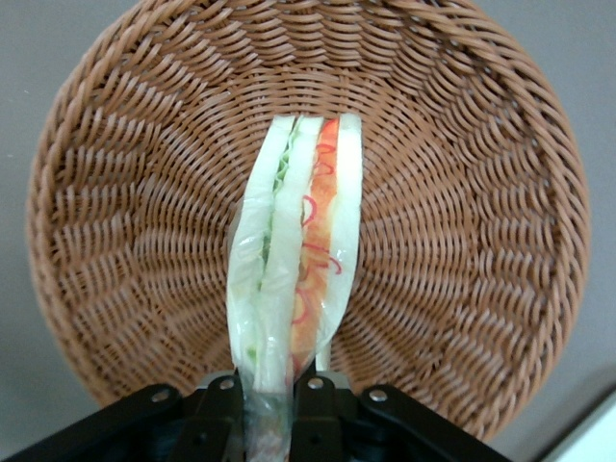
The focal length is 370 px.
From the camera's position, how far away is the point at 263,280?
0.461ft

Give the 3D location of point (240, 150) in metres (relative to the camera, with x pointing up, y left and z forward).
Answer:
(0.052, 0.043, 0.228)

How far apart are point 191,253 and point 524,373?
8.09 inches

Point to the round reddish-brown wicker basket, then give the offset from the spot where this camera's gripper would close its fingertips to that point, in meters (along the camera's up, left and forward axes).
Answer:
(115, 231), offset (0.055, 0.110, 0.070)

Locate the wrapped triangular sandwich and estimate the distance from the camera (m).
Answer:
(296, 269), 0.142 m

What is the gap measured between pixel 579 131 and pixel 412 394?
0.192 meters

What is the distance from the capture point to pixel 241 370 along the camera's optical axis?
130mm

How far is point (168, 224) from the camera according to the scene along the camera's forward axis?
0.239 meters

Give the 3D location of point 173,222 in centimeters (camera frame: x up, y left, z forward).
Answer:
(0.8, 8.8, 24.0)

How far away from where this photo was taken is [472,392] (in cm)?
21.4

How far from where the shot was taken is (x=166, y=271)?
0.246m

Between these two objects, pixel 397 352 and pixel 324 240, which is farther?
pixel 397 352

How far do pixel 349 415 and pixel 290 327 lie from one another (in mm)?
37

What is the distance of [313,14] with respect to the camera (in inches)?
7.23

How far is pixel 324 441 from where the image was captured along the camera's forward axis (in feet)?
0.281

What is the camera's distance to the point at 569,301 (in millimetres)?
188

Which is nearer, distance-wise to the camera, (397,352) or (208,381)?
(208,381)

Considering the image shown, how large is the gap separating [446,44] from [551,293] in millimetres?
133

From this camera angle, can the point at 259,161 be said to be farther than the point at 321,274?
Yes
